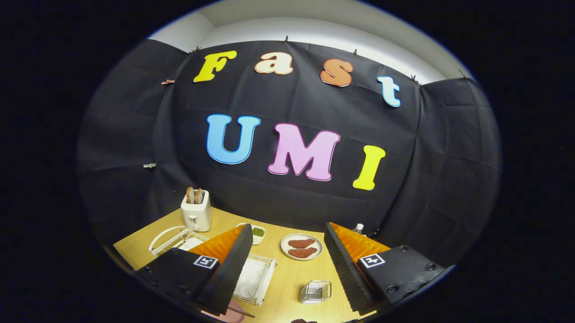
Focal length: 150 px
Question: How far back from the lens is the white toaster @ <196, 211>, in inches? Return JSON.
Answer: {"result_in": 19.5}

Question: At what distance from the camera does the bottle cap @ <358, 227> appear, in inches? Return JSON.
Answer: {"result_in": 20.6}

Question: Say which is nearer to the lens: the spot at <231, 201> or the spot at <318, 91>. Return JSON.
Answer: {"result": "spot at <318, 91>"}

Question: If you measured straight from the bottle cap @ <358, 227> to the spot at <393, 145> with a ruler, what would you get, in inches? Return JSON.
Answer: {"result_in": 24.9}

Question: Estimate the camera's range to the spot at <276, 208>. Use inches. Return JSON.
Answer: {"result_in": 32.4}

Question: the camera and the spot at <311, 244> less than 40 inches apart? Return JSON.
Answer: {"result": true}

